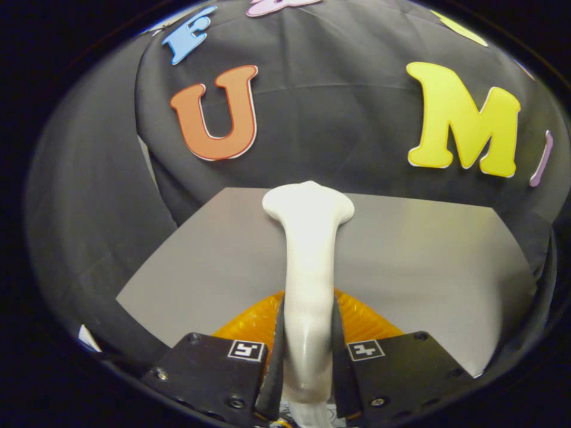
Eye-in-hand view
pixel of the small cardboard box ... not in this picture
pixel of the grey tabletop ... (430, 261)
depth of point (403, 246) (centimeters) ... 15
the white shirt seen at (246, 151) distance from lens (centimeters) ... not in the image
